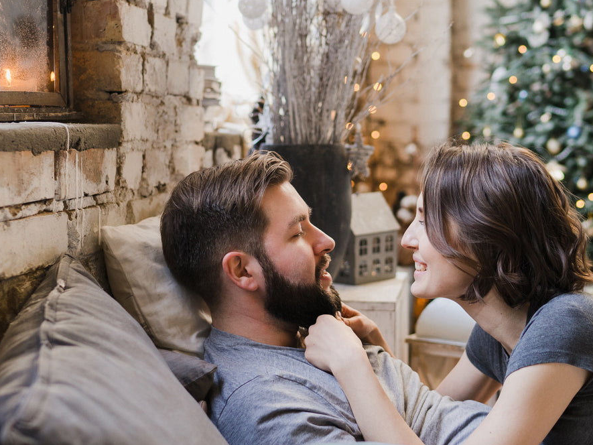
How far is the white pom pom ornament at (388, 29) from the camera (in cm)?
250.8
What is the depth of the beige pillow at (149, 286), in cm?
157.3
